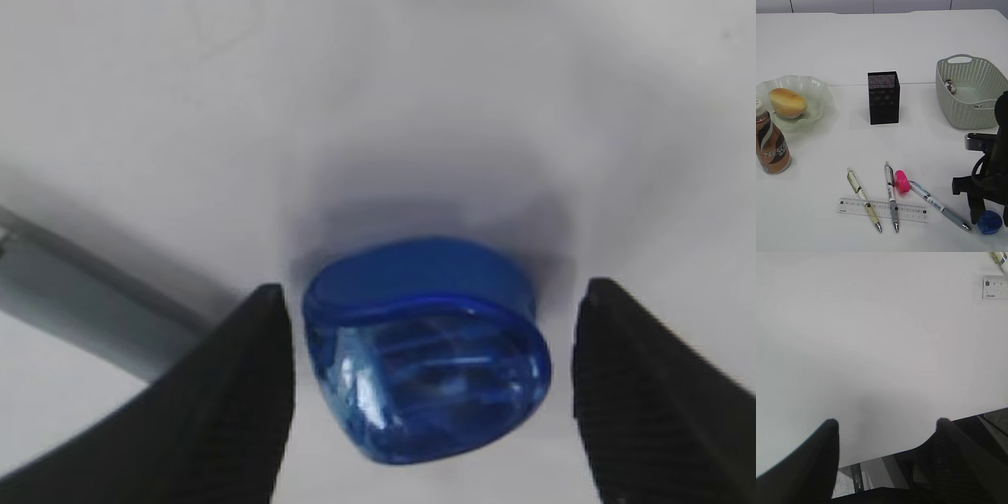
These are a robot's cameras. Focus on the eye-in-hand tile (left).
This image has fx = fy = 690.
To fit around the blue pencil sharpener at (423,345), the fingers should spread 3.6 cm.
